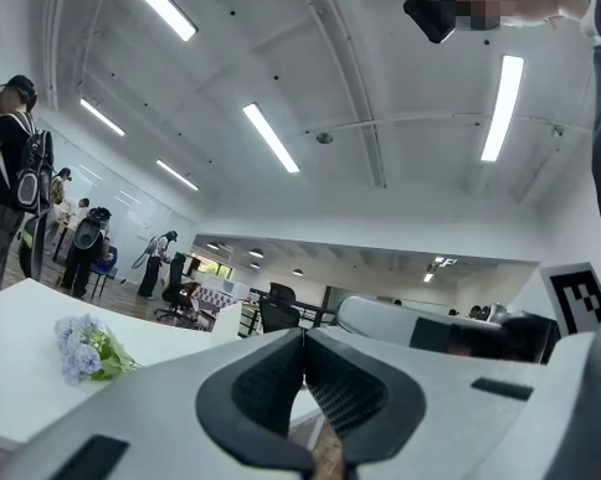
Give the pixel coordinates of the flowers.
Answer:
(90,347)

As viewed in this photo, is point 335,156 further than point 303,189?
No

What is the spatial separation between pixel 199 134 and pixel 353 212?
377.1cm

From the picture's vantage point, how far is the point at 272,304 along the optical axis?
1744 mm

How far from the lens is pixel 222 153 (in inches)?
159.52

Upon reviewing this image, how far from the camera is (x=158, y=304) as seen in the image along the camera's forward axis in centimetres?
322.7

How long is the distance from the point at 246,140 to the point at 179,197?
9.990 ft

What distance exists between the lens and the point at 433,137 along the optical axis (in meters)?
2.15

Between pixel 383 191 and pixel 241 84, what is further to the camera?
pixel 383 191

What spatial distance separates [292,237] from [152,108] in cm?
428.1

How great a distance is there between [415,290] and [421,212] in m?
3.25

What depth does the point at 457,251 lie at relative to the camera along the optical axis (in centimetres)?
243.1

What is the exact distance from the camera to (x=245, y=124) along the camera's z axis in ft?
10.22

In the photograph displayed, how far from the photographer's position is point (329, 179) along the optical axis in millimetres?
3892

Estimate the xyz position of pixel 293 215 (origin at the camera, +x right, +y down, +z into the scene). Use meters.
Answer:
(-0.154, -0.555, 4.135)

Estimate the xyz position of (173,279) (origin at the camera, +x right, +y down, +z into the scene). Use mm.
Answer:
(-2142, 670, 2781)

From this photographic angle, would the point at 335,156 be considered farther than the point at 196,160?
No

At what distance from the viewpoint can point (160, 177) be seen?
4.47m
